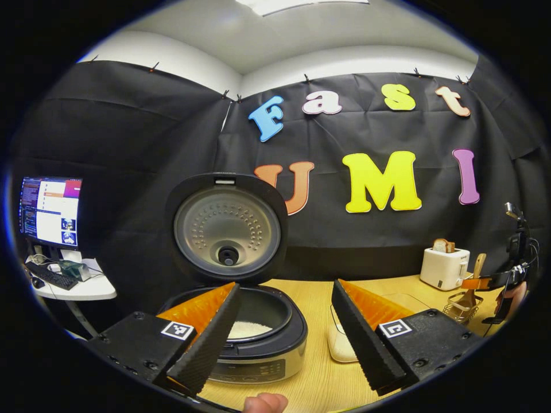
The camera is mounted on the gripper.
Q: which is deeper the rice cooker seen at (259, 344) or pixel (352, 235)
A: Pixel (352, 235)
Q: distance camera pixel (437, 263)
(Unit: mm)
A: 426 millimetres
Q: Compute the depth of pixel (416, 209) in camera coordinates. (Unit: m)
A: 0.577 metres
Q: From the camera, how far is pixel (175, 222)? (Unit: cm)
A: 27.5 centimetres
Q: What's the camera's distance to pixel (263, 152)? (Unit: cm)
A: 95.1 centimetres
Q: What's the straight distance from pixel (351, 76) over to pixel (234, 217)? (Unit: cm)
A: 113.8 centimetres
